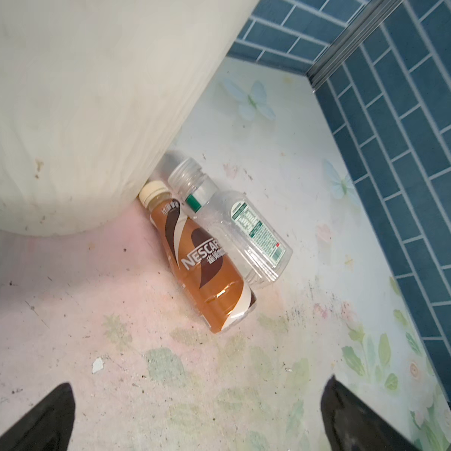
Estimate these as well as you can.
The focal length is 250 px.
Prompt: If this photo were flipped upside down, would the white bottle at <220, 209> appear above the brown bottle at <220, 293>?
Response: no

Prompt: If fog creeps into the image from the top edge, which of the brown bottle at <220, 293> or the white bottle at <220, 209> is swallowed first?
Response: the white bottle

